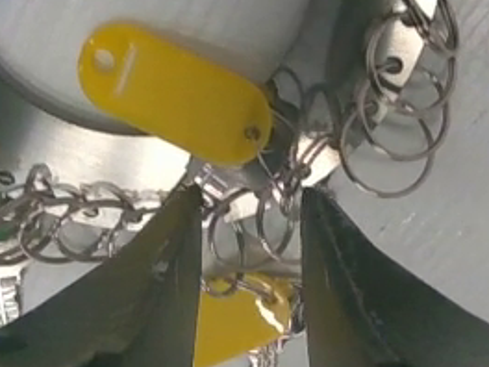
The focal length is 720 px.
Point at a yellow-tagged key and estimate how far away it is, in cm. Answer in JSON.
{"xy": [149, 82], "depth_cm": 16.8}
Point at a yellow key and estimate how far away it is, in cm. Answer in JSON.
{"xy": [239, 323], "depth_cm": 19.2}
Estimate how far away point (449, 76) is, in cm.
16.3
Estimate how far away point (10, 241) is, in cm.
19.4
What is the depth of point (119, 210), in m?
0.19
